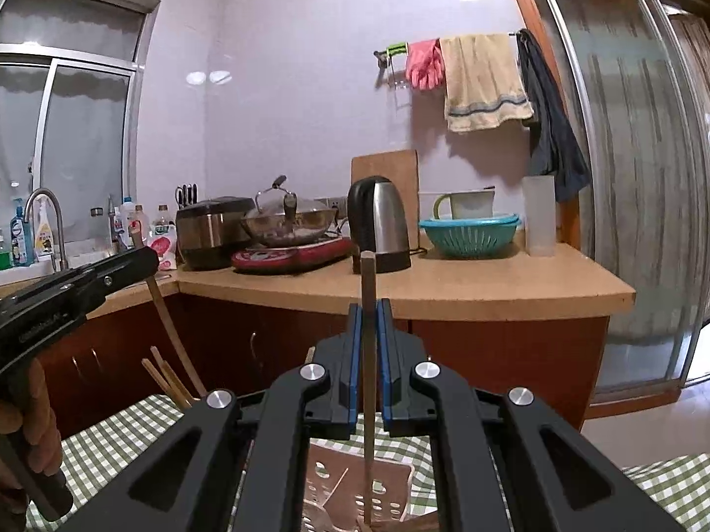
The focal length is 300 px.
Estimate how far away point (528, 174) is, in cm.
84.4
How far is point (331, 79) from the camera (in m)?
1.151
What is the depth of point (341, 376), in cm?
7.6
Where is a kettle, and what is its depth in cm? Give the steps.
Pixel: (375, 210)
Opposite edges: (350, 228), (405, 220)
Size in the image = sqrt((405 - 350)^2 + (228 - 220)^2) = 56 px
Actual size: about 13.7 cm
Depth = focal length * actual size / size in the image = 300 * 13.7 / 56 = 73.4 cm
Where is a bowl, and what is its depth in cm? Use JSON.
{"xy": [465, 236], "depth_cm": 74.6}
